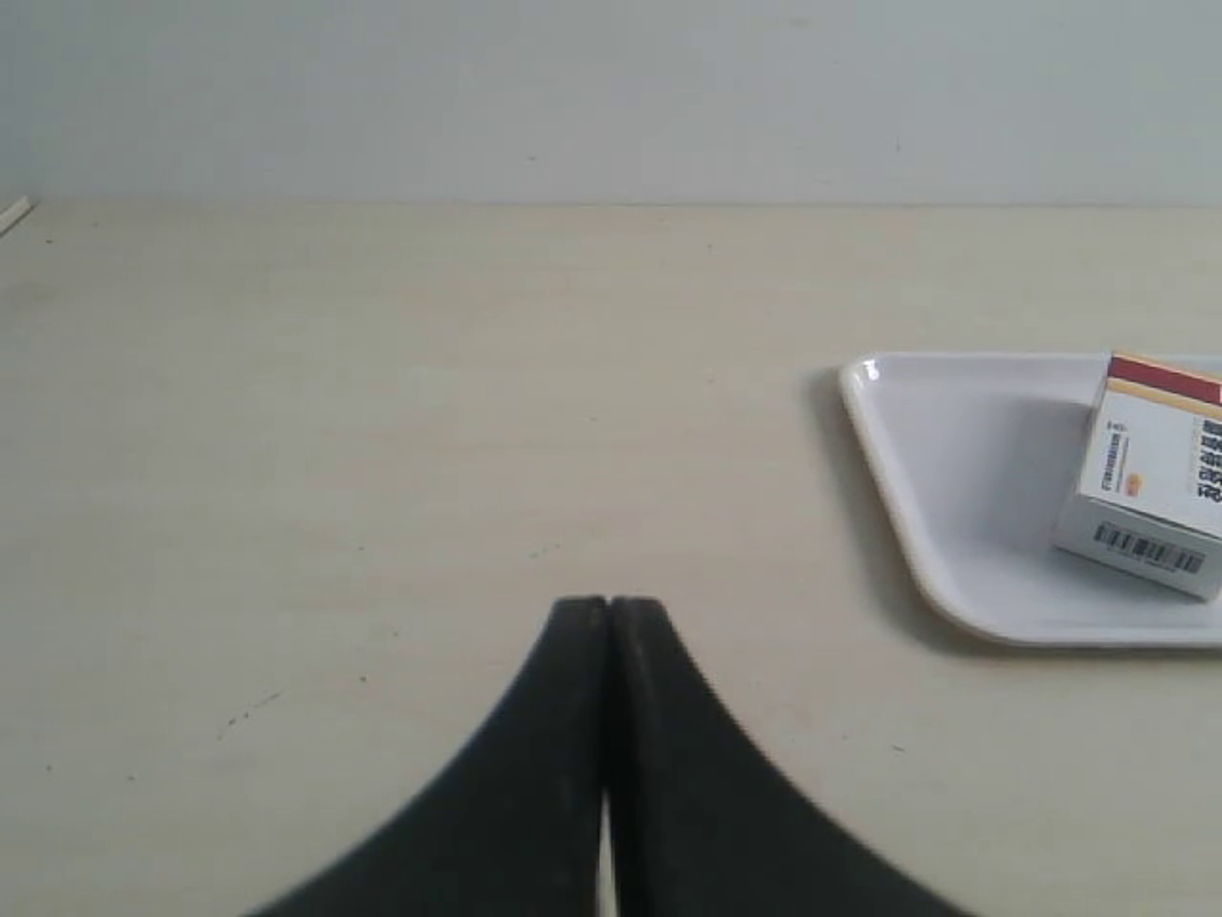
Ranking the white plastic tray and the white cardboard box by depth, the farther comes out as the white plastic tray.
